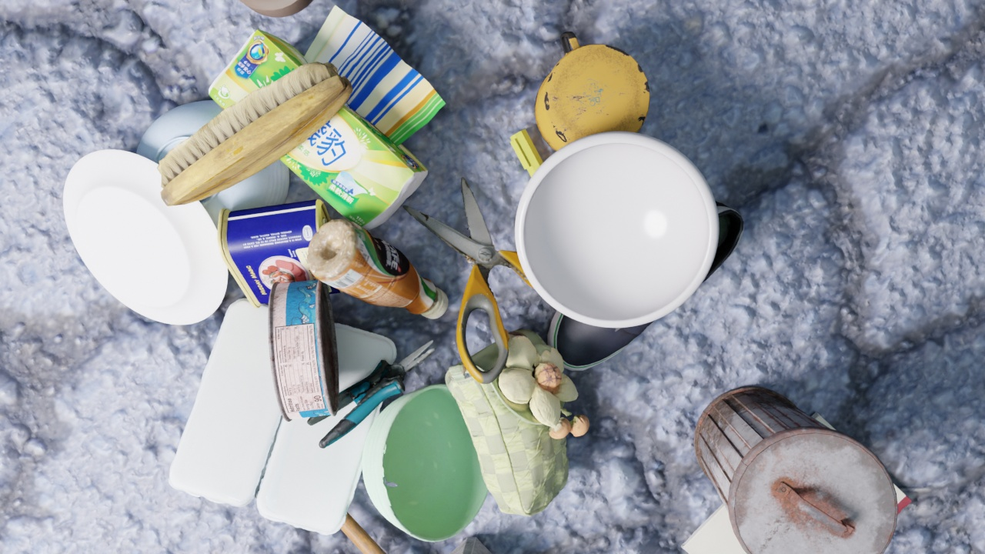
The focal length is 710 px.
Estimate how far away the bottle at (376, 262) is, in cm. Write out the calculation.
Opposite edges: (311, 238), (447, 307)
Physical size ≈ 14.6 cm
Size in pixels = √((447 − 311)² + (307 − 238)²) = 153 px
Depth = focal length × physical size ÷ size in pixels = 710 × 14.6 ÷ 153 = 67.8 cm
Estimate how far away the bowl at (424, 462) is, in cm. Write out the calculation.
Opposite edges: (395, 399), (446, 539)
Physical size ≈ 15.0 cm
Size in pixels = √((446 − 395)² + (539 − 399)²) = 149 px
Depth = focal length × physical size ÷ size in pixels = 710 × 15.0 ÷ 149 = 71.5 cm
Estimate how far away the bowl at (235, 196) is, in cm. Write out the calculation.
Opposite edges: (172, 108), (278, 204)
Physical size ≈ 14.0 cm
Size in pixels = √((278 − 172)² + (204 − 108)²) = 143 px
Depth = focal length × physical size ÷ size in pixels = 710 × 14.0 ÷ 143 = 69.5 cm
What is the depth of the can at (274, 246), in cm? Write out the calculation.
Opposite edges: (219, 219), (330, 219)
Physical size ≈ 10.9 cm
Size in pixels = 330 − 219 = 111 px
Depth = focal length × physical size ÷ size in pixels = 710 × 10.9 ÷ 111 = 69.7 cm
